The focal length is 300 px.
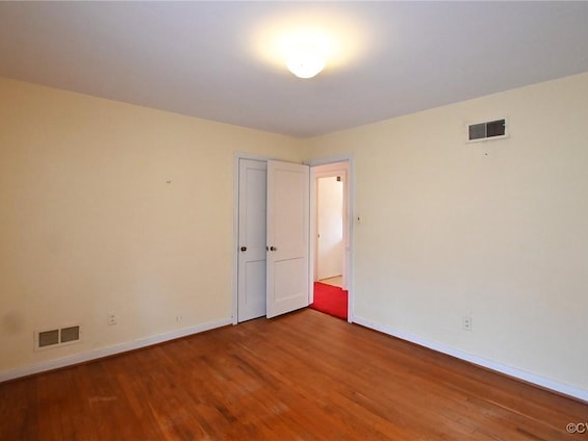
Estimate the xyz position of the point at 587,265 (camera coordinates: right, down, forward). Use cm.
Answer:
(221, 34, 226)

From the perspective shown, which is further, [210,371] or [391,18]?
[210,371]

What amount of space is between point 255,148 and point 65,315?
2715 millimetres

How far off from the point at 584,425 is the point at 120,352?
12.5 feet

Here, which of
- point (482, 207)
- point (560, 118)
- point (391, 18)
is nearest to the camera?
point (391, 18)

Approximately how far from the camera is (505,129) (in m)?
2.62

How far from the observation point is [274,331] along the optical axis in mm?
3672

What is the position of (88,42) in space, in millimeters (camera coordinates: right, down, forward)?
(-1284, -1120, 1931)

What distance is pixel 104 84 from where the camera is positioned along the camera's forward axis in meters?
2.60

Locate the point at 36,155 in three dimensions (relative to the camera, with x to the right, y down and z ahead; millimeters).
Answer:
(-2192, -555, 2636)

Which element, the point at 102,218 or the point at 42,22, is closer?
the point at 42,22

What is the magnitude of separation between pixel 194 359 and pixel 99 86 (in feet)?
8.58

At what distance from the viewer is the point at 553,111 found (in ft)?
7.84

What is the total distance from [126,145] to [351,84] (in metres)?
2.26

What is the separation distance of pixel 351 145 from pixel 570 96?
6.96 ft

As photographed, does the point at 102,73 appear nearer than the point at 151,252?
Yes

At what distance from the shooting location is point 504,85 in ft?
8.24

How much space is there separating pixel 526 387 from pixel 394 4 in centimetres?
296

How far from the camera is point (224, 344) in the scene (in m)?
3.29

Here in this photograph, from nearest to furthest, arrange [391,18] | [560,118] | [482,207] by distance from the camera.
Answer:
[391,18]
[560,118]
[482,207]

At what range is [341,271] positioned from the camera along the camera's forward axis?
22.3 ft

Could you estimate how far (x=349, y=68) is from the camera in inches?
87.9

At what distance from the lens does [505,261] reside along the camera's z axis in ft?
8.69
